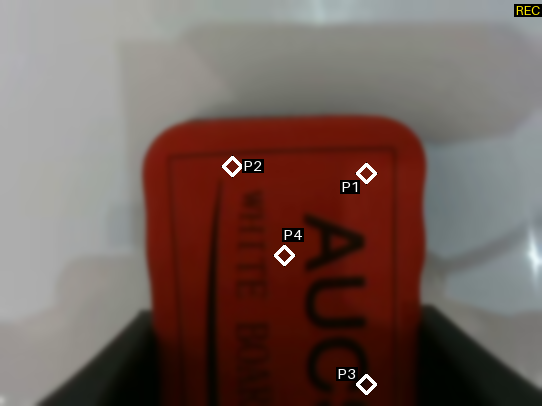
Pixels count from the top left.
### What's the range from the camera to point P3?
10.5 cm.

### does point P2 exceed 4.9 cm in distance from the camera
Yes.

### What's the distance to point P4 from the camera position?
10.2 cm.

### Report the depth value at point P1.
10.0 cm.

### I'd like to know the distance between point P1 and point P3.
4.3 cm.

